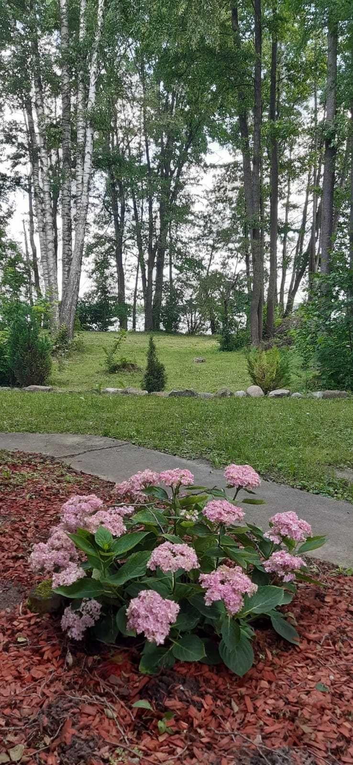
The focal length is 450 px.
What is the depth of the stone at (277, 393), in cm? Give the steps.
Opposite edges: (267, 395), (290, 392)
Physical size ≈ 37.7 cm
Size in the image = √((290 - 267)² + (395 - 392)²) = 23 px
Distance = focal length · physical size / size in the image = 450 · 37.7 / 23 = 737.6 cm
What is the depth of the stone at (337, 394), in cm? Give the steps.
Opposite edges: (322, 394), (348, 394)
Physical size ≈ 39.2 cm
Size in the image = 348 - 322 = 26 px
Distance = focal length · physical size / size in the image = 450 · 39.2 / 26 = 678.5 cm
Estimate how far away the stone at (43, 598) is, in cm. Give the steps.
Opposite edges: (45, 580), (45, 614)
Physical size ≈ 9.9 cm
Size in the image = 614 - 580 = 34 px
Distance = focal length · physical size / size in the image = 450 · 9.9 / 34 = 131.0 cm
